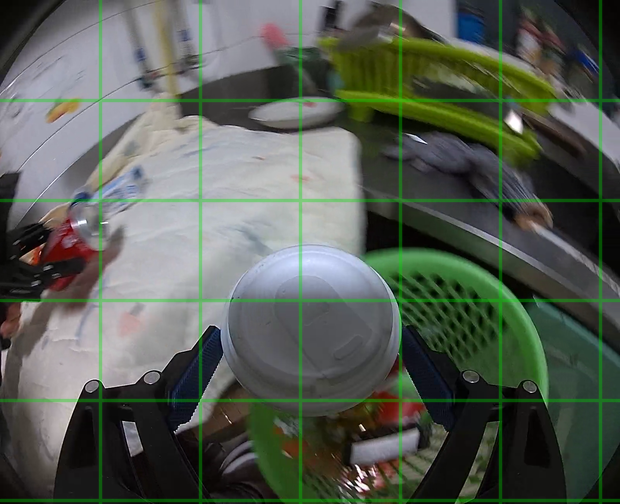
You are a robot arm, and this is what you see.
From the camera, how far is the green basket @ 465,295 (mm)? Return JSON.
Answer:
{"result_mm": 217}
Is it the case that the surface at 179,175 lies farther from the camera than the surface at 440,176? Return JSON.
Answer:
{"result": true}
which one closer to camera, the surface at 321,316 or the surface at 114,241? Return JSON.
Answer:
{"result": "surface at 321,316"}
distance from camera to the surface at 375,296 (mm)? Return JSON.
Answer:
{"result_mm": 108}
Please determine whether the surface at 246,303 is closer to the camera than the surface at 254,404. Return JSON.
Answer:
{"result": true}
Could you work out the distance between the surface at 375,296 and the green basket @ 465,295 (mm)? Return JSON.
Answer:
{"result_mm": 177}
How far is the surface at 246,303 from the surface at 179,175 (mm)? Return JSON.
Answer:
{"result_mm": 319}
